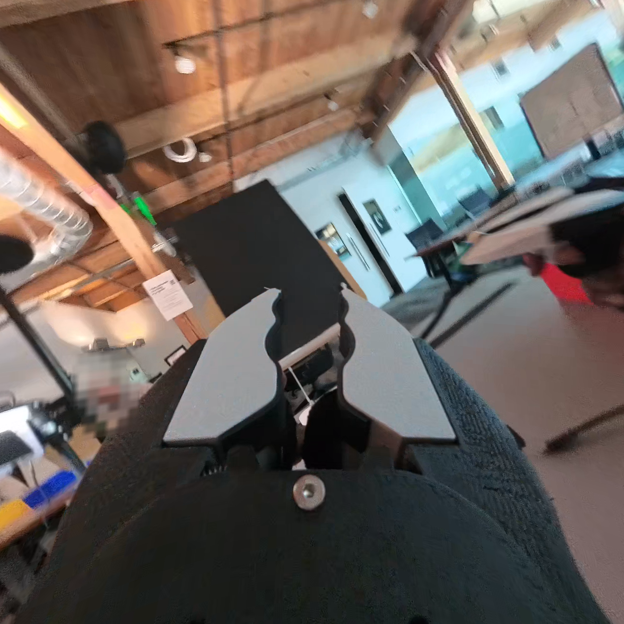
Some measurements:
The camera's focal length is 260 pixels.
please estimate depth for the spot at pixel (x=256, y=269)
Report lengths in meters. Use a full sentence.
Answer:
Measured from the camera, the spot at pixel (x=256, y=269) is 0.623 m away.
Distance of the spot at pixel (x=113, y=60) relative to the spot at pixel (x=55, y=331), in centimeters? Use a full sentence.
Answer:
The actual distance between the spot at pixel (x=55, y=331) and the spot at pixel (x=113, y=60) is close to 371.6 cm.
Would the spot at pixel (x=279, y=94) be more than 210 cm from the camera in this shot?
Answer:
Yes
